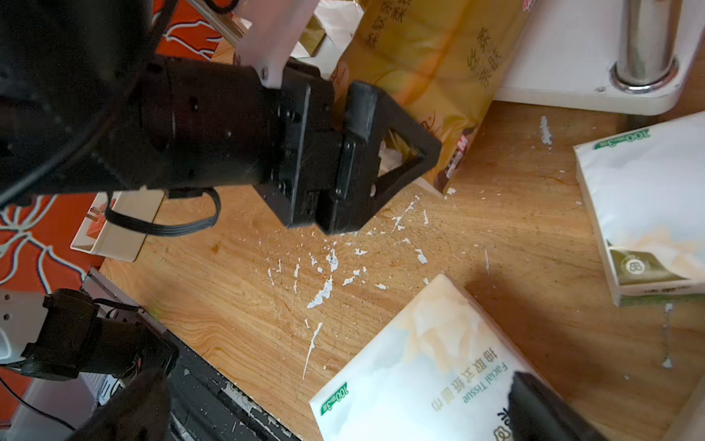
[request] please estimate depth for the spot at (64, 339)
Reply in plain English.
[reply] The depth is 39.5 cm.
[request] Is the spot at (214, 419) or the spot at (61, 389) the nearer one? Reply in plain English.
[reply] Closer: the spot at (214, 419)
[request] For the log: distance between the spot at (410, 84) and the spot at (214, 419)? Reply in plain English.
[reply] The distance is about 36.7 cm.
[request] In terms of depth, which comes first from the camera: the spot at (15, 249) or the spot at (198, 376)? Reply in plain English.
[reply] The closer one is the spot at (198, 376).
[request] Would the spot at (410, 84) be more than 8 cm from the camera in this shot? (yes/no)
[reply] yes
[request] I want to know how far the spot at (440, 292) is from the camera. Reply in plain English.
[reply] 23.4 cm.
[request] What distance is there between the spot at (198, 376) and the spot at (15, 249)? Reply in plain English.
[reply] approx 49.9 cm
